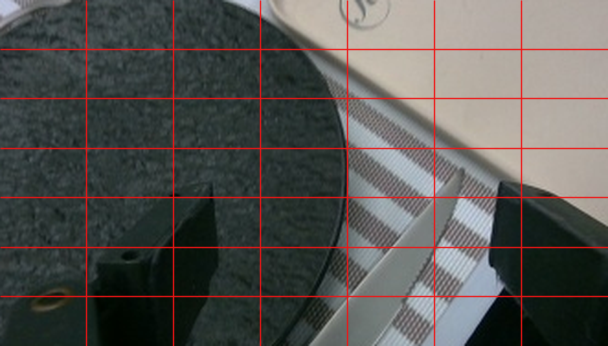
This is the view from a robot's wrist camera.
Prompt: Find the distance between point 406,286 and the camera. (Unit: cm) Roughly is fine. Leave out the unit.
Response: 18

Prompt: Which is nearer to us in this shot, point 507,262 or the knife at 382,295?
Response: point 507,262

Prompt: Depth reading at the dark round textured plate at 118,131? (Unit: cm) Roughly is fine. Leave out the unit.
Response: 21

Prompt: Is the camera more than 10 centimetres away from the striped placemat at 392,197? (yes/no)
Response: yes

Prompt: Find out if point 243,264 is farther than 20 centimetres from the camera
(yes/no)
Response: no

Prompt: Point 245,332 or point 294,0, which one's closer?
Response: point 245,332

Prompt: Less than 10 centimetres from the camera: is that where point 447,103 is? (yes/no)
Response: no

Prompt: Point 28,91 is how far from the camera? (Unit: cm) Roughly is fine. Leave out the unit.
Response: 21

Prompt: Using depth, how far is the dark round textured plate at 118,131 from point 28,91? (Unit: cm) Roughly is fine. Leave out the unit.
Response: 5

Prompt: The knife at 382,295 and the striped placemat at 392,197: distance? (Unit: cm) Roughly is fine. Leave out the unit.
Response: 5

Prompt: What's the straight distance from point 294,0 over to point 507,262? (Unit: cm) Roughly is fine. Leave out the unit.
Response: 20

